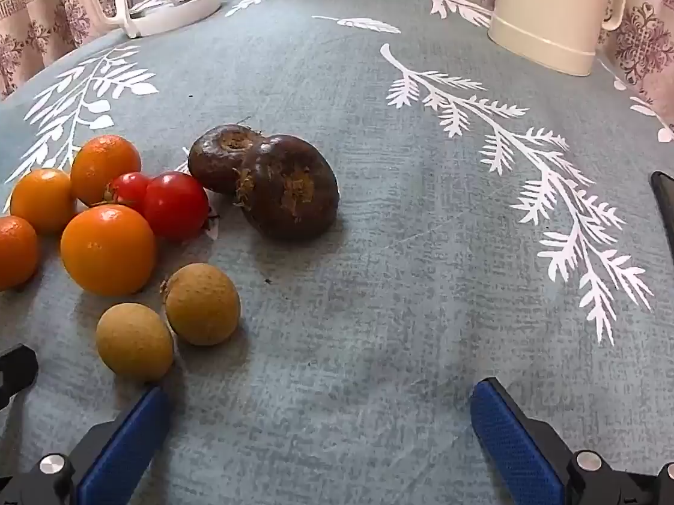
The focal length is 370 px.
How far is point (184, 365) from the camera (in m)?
0.118
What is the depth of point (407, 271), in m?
0.137
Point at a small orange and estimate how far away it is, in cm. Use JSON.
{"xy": [107, 247], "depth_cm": 12.0}
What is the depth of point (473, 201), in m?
0.158
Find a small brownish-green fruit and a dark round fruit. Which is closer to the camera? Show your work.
Small brownish-green fruit: pixel (201, 301), depth ≈ 11.2 cm
Dark round fruit: pixel (288, 193), depth ≈ 13.6 cm
Depths: 11.2 < 13.6
Closer to the camera: small brownish-green fruit
